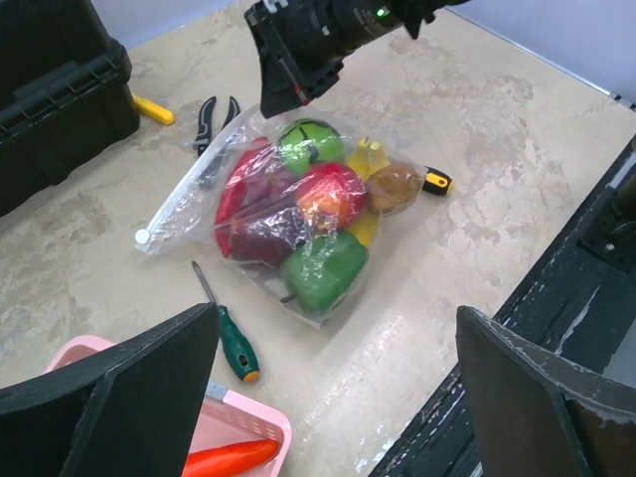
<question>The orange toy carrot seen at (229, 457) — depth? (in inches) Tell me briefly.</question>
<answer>14.7 inches.</answer>
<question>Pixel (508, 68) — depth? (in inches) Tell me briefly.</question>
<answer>28.5 inches.</answer>
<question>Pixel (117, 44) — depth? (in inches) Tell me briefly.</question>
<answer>21.5 inches.</answer>
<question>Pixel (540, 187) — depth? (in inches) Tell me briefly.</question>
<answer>22.9 inches.</answer>
